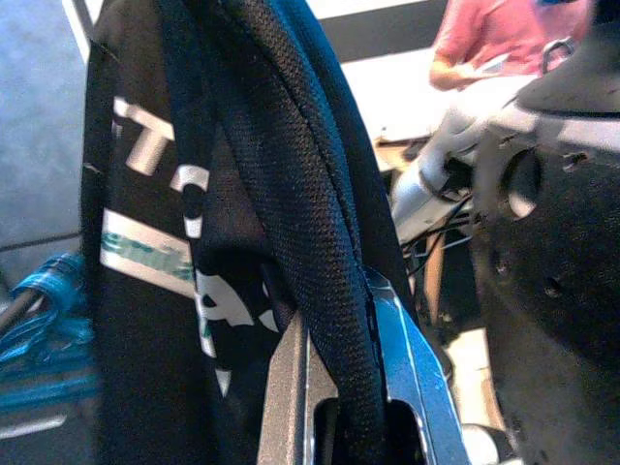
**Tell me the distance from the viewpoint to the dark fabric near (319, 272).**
69 mm or so.

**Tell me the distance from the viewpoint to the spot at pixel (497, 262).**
221 mm or so.

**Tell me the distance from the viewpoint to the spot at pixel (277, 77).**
71 mm or so.

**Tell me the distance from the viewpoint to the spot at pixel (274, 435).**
62 mm or so.

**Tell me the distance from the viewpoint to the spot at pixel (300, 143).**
70 mm or so.

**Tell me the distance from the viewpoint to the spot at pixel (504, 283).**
219 mm or so.

